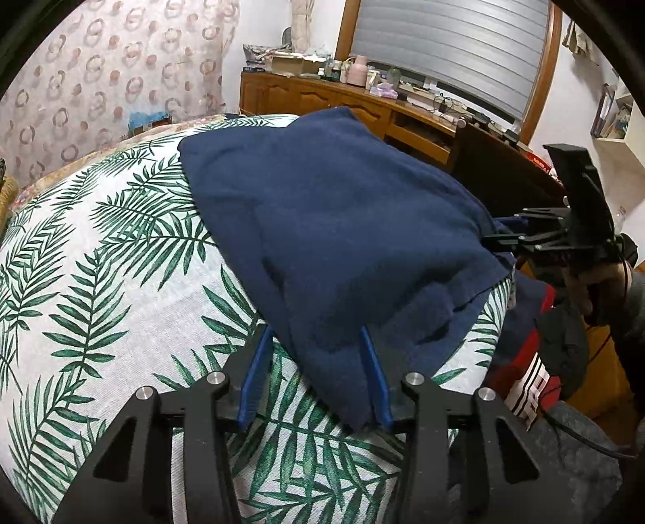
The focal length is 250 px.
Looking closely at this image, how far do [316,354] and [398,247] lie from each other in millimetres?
78

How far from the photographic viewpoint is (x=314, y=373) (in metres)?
0.115

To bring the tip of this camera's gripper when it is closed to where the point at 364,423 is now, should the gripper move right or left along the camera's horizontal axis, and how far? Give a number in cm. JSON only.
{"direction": "right", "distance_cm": 2.5}

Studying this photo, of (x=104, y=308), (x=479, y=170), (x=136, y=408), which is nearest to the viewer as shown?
(x=136, y=408)

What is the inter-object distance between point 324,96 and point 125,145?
1213 mm

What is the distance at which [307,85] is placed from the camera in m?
1.332

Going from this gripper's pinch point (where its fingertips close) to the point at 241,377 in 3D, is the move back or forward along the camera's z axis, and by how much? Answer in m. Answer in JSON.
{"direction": "back", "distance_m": 0.054}

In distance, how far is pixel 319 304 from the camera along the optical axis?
12.4 cm

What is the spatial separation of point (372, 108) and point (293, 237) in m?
1.391

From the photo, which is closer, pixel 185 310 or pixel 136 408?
pixel 136 408

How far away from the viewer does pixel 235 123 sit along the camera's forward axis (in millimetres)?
348

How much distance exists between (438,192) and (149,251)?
0.256 m

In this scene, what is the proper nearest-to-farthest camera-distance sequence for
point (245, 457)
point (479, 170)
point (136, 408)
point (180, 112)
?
point (136, 408) < point (245, 457) < point (479, 170) < point (180, 112)

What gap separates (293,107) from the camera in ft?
4.922

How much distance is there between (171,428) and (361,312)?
4.05 inches

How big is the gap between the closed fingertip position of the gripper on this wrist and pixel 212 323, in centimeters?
6.0

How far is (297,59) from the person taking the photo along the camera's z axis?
4.215ft

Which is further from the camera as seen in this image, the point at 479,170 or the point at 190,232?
the point at 479,170

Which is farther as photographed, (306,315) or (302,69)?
(302,69)

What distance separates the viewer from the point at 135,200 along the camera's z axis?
19.2 cm

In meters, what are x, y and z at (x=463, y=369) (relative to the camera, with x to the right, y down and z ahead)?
(0.096, 0.063, 0.132)

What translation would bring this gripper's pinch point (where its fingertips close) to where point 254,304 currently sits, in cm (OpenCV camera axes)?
(-3.6, -1.5, 1.6)

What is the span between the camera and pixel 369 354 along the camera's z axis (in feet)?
0.298

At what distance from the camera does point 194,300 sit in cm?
14.0

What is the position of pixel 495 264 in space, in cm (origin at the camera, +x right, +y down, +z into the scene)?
(17.2, -0.7, 19.5)

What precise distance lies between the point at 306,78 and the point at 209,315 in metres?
1.828

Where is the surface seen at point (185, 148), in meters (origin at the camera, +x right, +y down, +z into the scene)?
(-0.154, -0.145, 0.240)
